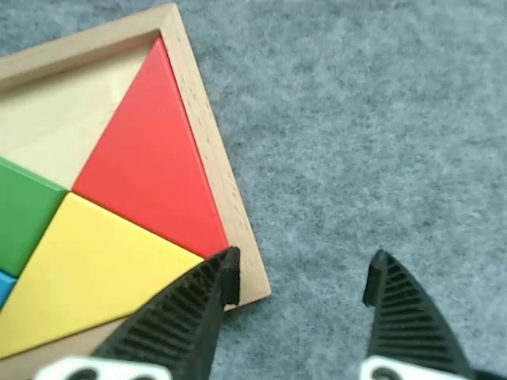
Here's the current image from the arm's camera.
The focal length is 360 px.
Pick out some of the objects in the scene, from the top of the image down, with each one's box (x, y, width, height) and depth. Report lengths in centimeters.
1. wooden puzzle tray: [0, 4, 271, 376]; 13.4 cm
2. red triangle block: [72, 39, 156, 219]; 13.5 cm
3. green block: [0, 157, 67, 120]; 13.3 cm
4. yellow triangle block: [0, 193, 202, 165]; 12.9 cm
5. blue block: [0, 271, 17, 39]; 12.7 cm

